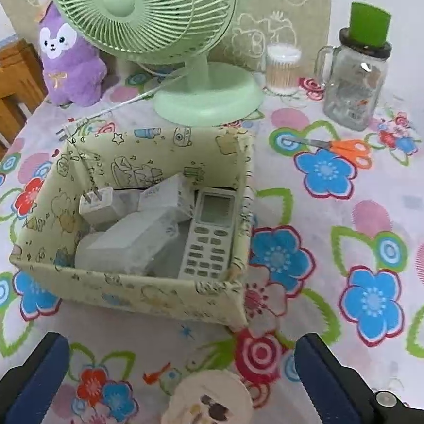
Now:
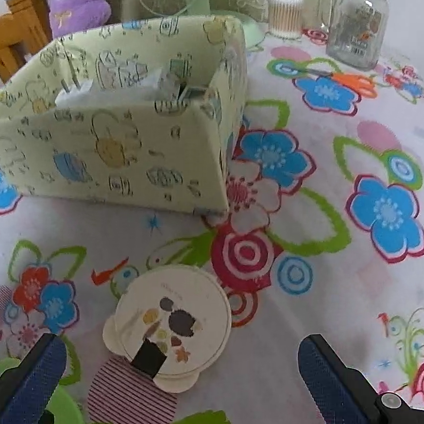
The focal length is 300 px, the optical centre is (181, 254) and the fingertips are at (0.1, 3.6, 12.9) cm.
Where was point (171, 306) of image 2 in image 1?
[209, 401]
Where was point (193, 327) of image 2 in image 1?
[226, 414]
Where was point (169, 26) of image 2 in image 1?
[182, 138]
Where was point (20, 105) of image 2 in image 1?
[50, 226]
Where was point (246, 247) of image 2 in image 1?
[260, 349]
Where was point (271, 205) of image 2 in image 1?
[279, 309]
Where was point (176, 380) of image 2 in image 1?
out of view
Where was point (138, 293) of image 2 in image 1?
[184, 393]
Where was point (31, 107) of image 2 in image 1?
[59, 223]
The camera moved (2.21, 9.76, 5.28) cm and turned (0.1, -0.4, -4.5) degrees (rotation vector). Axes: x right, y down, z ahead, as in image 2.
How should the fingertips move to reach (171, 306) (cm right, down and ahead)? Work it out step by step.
Same point in image 1: (209, 401)
Lens distortion: too large to triangulate
Depth ≈ 18.5 cm
Right of the camera = (x - centre x) · depth / focal length = (171 - 181) · 18.5 / 300 = -0.6 cm
Down from the camera = (y - centre y) · depth / focal length = (306 - 254) · 18.5 / 300 = 3.2 cm
From the fingertips = (right, down, depth) - fingertips = (-0.6, 3.2, 18.5) - (0.1, 3.6, 12.9) = (-0.7, -0.4, 5.6) cm
If I closed now, would that point be between the fingertips? no
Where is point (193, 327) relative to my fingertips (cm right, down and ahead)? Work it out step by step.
Same point in image 1: (226, 414)
Lens distortion: too large to triangulate
Depth ≈ 17.7 cm
Right of the camera = (x - centre x) · depth / focal length = (193 - 181) · 17.7 / 300 = 0.7 cm
Down from the camera = (y - centre y) · depth / focal length = (327 - 254) · 17.7 / 300 = 4.3 cm
From the fingertips = (right, down, depth) - fingertips = (0.7, 4.3, 17.7) - (0.1, 3.6, 12.9) = (0.6, 0.7, 4.8) cm
If I closed now, would that point be between the fingertips? no
